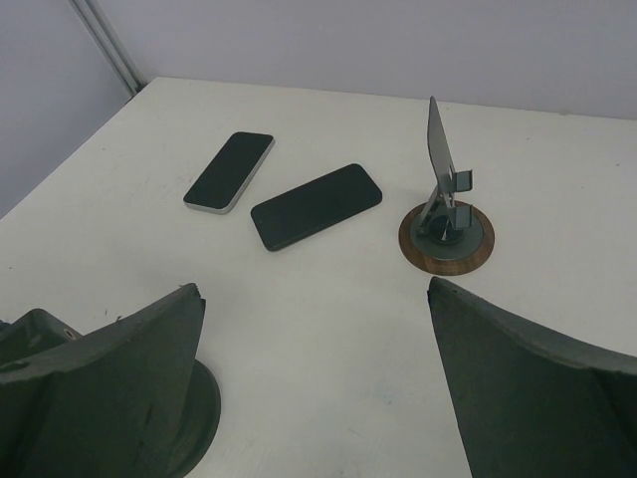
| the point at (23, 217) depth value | 56 cm. |
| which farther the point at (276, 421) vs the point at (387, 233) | The point at (387, 233). |
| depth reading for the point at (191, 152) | 57 cm. |
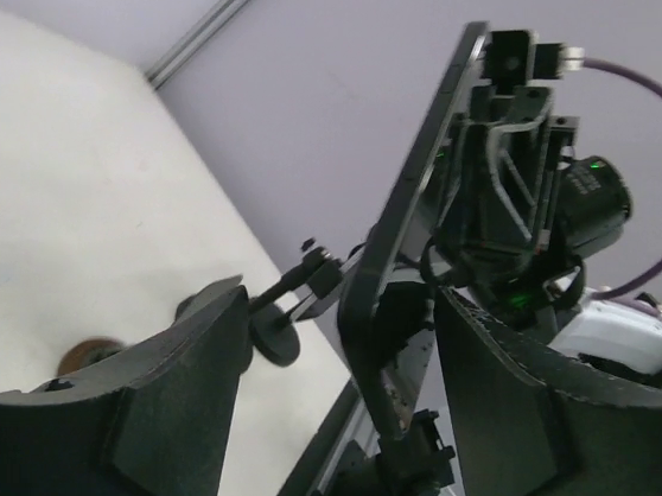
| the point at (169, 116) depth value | 87 cm. |
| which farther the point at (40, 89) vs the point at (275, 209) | The point at (275, 209). |
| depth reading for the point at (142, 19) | 79 cm. |
